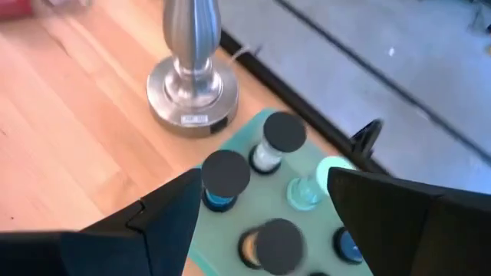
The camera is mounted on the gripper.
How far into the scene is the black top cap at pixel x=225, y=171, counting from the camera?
Approximately 23.3 centimeters.
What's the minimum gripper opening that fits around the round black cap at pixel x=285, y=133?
I'd estimate 4.5 centimeters.
